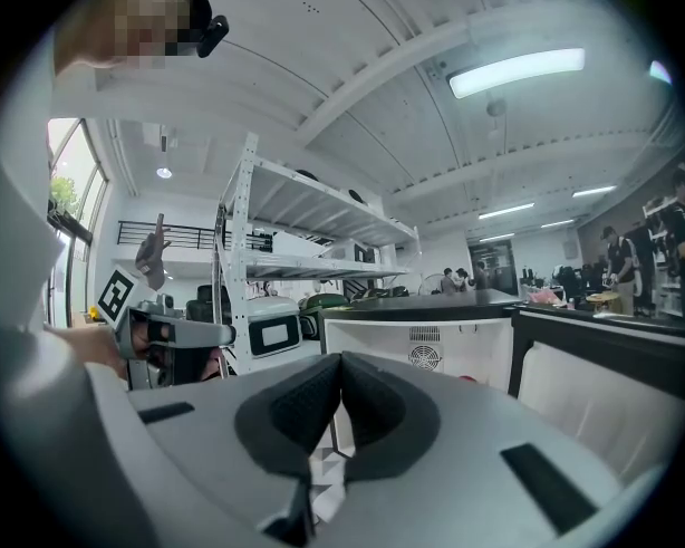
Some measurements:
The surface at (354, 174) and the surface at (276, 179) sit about 165 centimetres from each other.
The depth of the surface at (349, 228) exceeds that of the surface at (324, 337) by 111 centimetres.
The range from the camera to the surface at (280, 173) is 67 centimetres.
